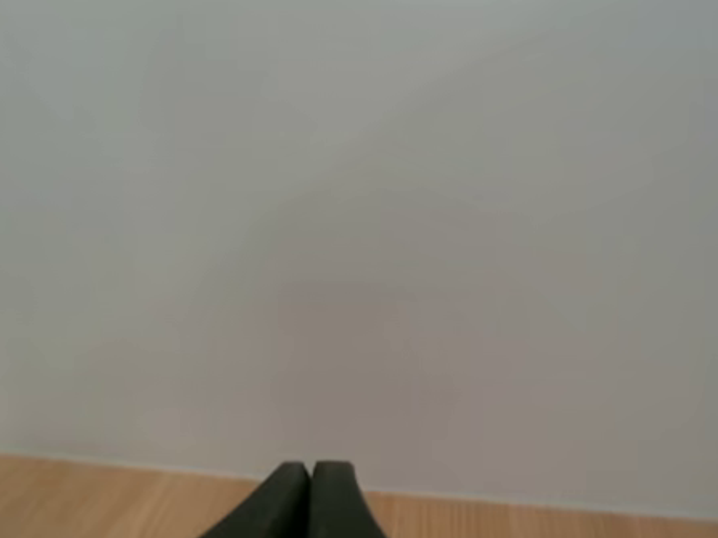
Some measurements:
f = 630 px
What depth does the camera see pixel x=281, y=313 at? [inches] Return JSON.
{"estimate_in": 17.0}
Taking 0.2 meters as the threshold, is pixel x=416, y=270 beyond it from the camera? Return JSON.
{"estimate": true}
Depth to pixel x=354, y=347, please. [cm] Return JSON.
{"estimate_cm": 42.7}
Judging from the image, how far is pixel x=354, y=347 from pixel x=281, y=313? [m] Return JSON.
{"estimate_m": 0.055}
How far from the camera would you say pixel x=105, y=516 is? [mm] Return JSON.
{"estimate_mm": 429}
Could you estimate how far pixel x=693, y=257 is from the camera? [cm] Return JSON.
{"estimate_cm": 37.0}
